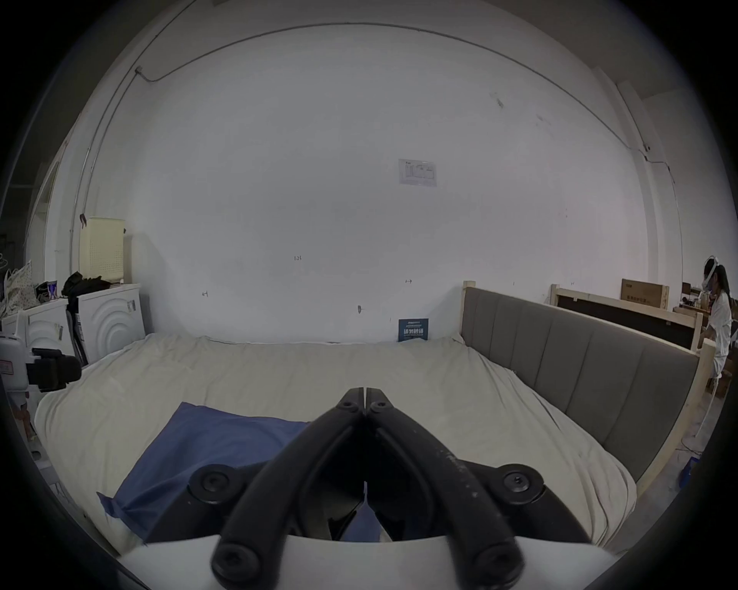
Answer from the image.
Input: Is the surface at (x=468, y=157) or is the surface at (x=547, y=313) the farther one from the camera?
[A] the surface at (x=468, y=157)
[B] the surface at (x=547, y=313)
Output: A
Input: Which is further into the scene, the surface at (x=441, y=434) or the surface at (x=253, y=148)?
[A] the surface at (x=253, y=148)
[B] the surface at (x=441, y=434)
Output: A
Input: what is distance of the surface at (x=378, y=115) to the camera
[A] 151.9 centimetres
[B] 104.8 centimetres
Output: B
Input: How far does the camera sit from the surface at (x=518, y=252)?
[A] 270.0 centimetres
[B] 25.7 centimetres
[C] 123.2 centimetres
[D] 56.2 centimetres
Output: C
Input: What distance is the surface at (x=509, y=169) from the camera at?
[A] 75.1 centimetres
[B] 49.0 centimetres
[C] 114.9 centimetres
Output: C
